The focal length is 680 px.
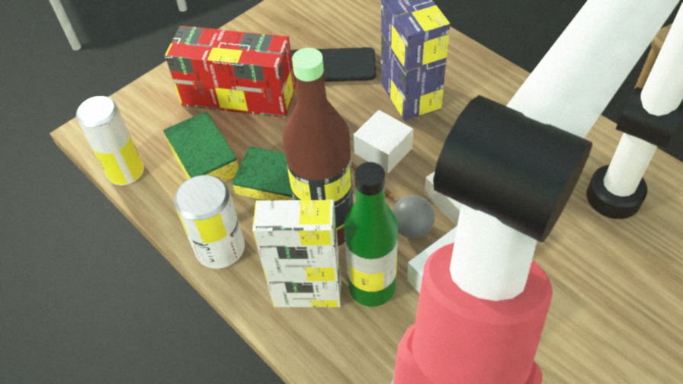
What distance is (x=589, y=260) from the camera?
34.29 inches

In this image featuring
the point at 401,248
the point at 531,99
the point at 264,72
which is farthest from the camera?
the point at 264,72

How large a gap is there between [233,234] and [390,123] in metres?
0.279

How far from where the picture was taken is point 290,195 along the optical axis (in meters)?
0.921

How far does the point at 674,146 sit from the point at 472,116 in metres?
1.812

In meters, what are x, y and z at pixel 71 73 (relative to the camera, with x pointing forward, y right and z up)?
(2.205, -0.874, 0.383)

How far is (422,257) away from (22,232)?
1393mm

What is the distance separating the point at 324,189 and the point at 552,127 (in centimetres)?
48.3

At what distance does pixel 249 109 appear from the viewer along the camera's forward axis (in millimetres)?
1041

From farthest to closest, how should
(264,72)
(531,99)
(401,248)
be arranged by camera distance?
(264,72) > (401,248) > (531,99)

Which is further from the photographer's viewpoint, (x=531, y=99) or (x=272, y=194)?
(x=272, y=194)

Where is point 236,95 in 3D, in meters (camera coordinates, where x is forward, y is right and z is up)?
(1.021, -0.157, 0.144)

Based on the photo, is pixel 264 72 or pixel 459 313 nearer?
pixel 459 313

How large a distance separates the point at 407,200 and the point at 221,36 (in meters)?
0.376

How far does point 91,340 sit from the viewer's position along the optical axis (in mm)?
1645

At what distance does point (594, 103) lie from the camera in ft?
1.128

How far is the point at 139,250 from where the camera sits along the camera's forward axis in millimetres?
1791

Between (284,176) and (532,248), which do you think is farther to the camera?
(284,176)

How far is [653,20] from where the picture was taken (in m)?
0.368

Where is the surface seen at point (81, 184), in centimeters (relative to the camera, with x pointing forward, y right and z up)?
(193.0, -73.5, 2.1)

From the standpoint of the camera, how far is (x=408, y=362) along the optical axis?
0.413 meters

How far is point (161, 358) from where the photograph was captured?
160.9cm

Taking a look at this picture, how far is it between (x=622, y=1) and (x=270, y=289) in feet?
1.810
